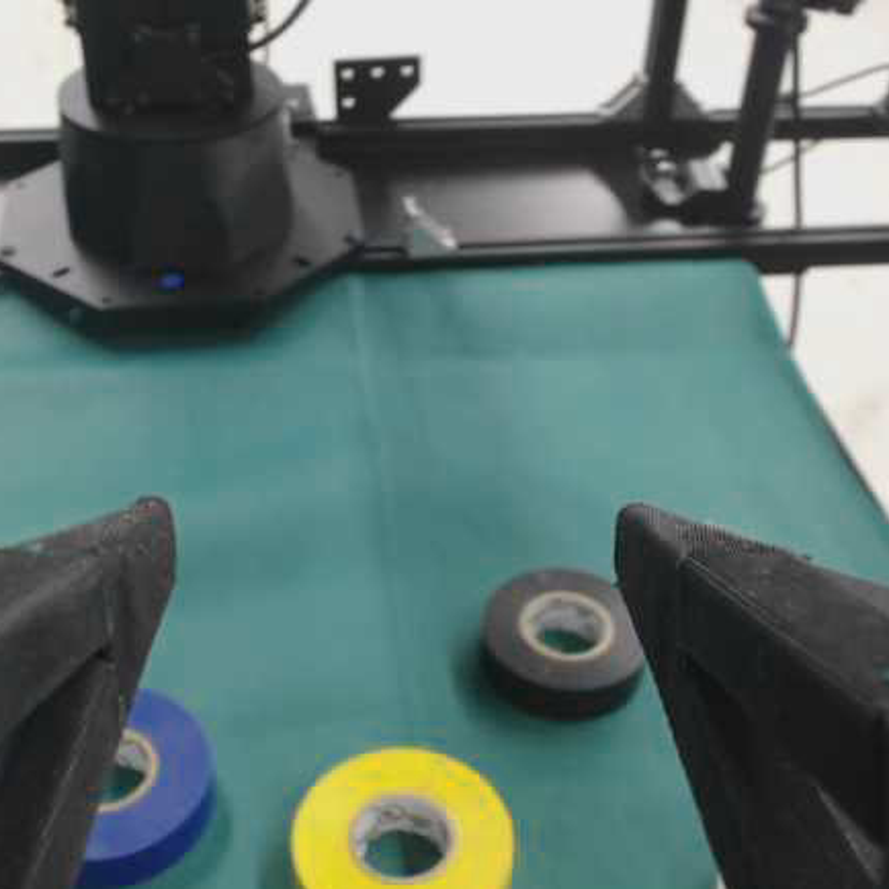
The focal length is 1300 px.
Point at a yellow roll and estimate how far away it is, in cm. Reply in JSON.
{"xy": [410, 789], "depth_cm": 45.6}
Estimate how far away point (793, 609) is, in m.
0.12
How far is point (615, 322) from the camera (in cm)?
73.0
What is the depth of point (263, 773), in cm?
48.2
